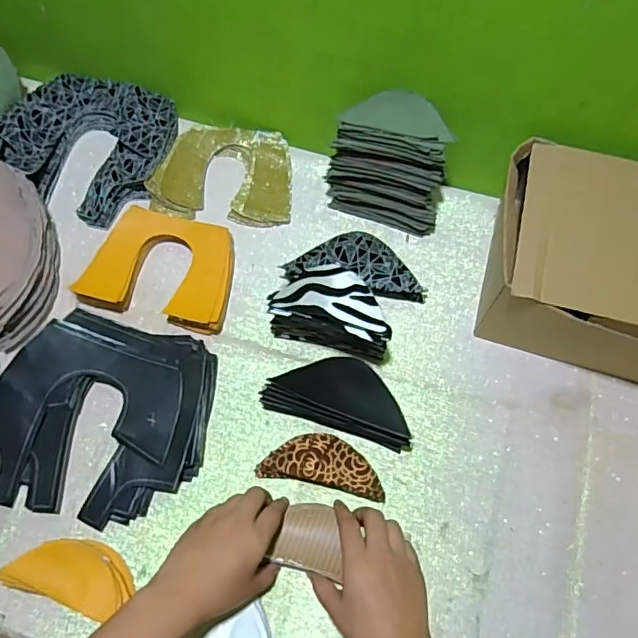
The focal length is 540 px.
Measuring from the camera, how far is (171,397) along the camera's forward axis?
51.8 cm

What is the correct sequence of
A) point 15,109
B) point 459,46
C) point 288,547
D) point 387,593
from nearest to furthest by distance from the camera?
point 387,593, point 288,547, point 459,46, point 15,109

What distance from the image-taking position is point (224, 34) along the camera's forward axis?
59.4 cm

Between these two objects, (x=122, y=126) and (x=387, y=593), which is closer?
(x=387, y=593)

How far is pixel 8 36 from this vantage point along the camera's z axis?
0.690 m

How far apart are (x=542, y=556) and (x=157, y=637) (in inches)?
13.73

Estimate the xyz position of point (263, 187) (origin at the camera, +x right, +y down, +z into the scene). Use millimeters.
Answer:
(-67, -157, 653)

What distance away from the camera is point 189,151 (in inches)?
26.63

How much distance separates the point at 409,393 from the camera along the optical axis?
0.559m

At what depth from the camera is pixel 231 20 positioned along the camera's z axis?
1.893ft

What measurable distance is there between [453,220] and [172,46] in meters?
0.383

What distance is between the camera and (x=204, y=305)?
569 millimetres

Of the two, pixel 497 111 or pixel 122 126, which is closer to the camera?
pixel 497 111

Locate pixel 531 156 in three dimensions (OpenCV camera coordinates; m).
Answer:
(0.219, -0.166, 0.562)

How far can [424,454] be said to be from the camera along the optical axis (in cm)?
53.1

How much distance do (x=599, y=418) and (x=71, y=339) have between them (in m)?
0.545

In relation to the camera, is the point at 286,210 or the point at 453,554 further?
the point at 286,210

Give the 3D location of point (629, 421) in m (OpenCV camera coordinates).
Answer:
(0.321, 0.106, 0.549)

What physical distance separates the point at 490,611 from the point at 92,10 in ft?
2.452

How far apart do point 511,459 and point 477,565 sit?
109 mm

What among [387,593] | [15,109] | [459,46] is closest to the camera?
[387,593]

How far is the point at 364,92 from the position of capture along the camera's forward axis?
23.17 inches

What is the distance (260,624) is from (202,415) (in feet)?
0.633
